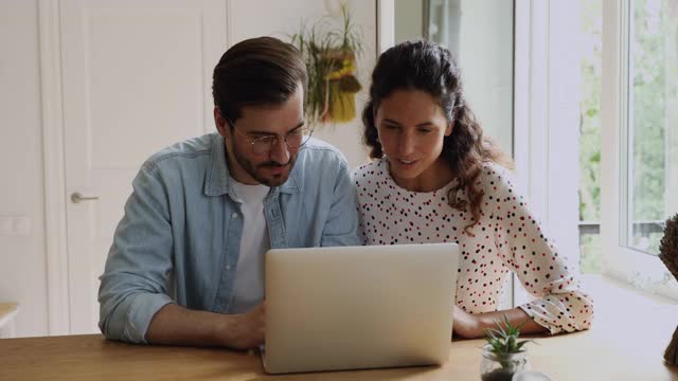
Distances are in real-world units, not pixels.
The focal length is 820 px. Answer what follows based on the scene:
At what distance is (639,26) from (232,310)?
1.57 metres

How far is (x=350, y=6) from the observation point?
160 inches

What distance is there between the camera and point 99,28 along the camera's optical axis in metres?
3.92

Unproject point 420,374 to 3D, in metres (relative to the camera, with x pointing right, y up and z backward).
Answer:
(0.14, -0.32, -1.44)

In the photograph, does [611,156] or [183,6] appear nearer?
[611,156]

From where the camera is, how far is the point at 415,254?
54.7 inches

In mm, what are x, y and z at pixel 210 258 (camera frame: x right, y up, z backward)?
(-289, -153, -1833)

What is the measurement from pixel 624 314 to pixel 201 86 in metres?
2.52

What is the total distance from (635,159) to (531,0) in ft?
2.95

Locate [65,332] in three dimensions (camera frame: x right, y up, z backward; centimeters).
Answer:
(-131, -68, -390)

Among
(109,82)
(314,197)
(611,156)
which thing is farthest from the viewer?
(109,82)

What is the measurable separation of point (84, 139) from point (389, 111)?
2515 mm

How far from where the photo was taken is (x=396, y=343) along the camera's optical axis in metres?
1.44

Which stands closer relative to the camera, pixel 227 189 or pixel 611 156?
pixel 227 189

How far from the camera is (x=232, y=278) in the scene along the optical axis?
184cm

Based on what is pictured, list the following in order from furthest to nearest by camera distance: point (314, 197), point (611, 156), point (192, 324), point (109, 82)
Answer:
point (109, 82), point (611, 156), point (314, 197), point (192, 324)

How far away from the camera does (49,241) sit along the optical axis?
3.89m

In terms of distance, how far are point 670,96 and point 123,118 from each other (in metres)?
2.55

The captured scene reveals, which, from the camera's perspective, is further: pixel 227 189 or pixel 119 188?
pixel 119 188

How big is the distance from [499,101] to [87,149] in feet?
6.45

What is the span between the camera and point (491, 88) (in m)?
3.34

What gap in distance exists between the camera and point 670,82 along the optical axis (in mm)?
2391

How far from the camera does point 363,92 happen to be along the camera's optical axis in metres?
4.05
